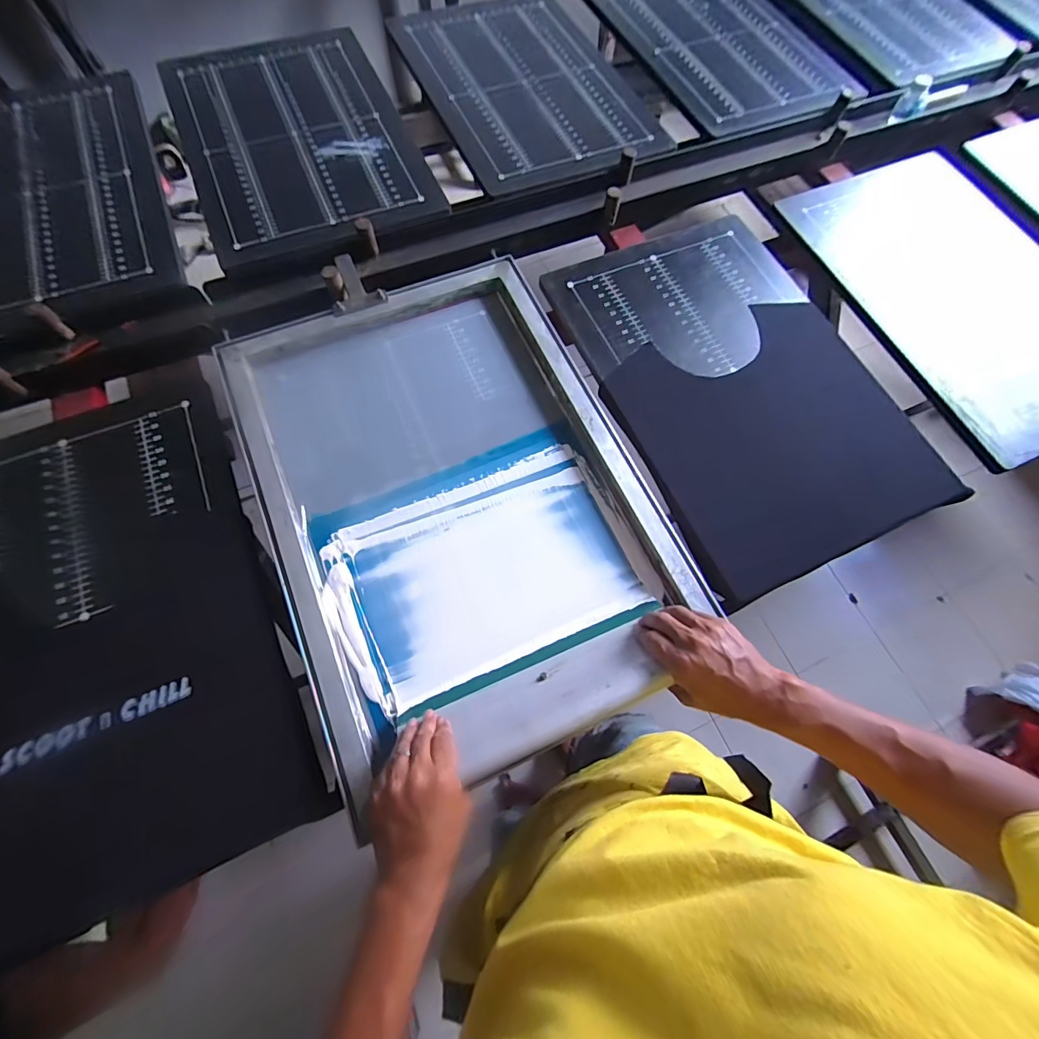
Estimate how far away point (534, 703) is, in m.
0.459
